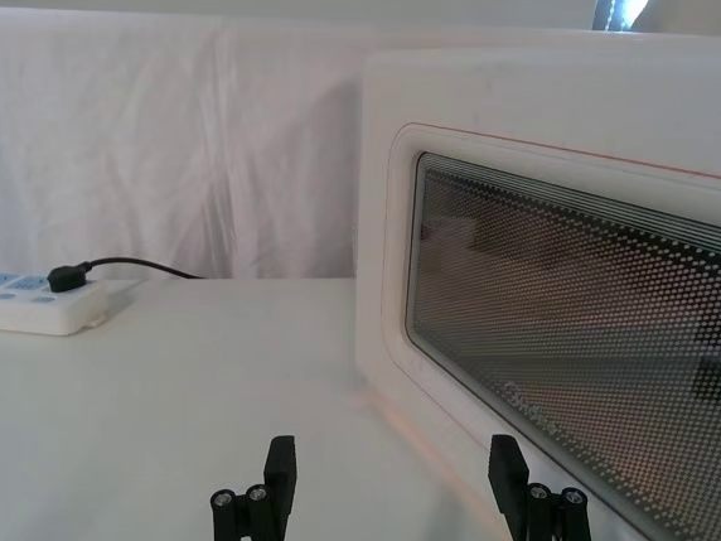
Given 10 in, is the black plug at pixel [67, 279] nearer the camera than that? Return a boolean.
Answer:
false
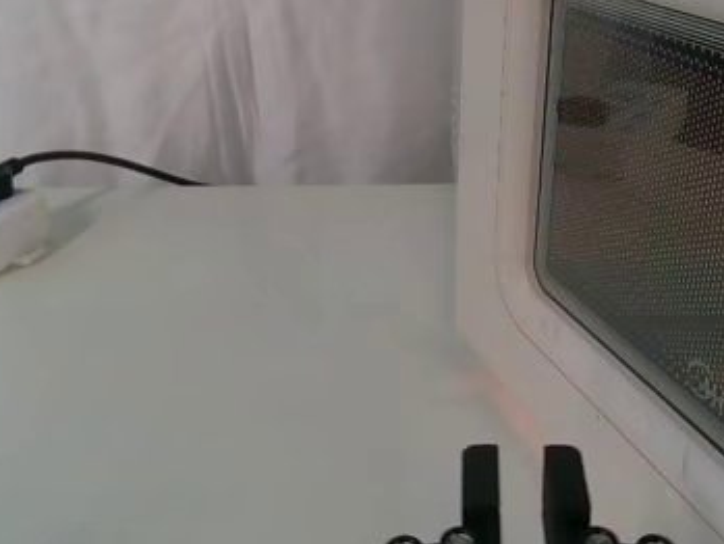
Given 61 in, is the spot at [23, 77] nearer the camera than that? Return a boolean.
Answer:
true
